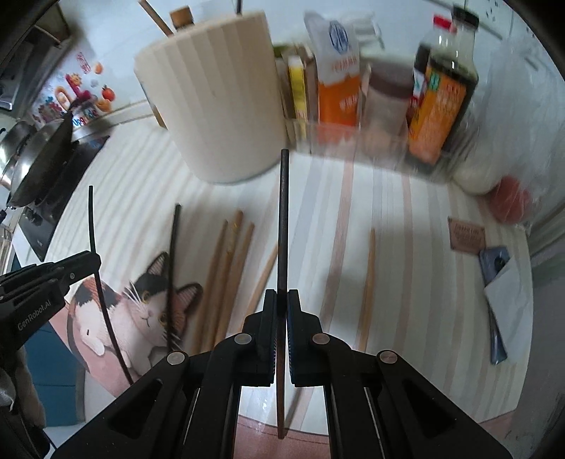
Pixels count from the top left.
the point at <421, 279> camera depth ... 0.202 m
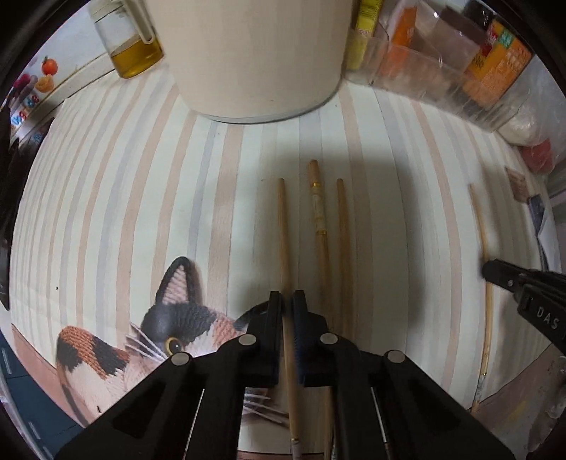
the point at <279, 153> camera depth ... 0.146 m
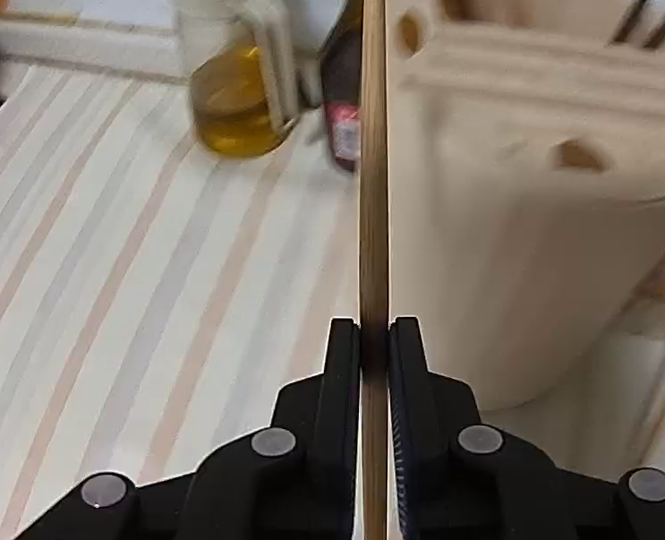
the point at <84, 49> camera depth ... 0.441 m
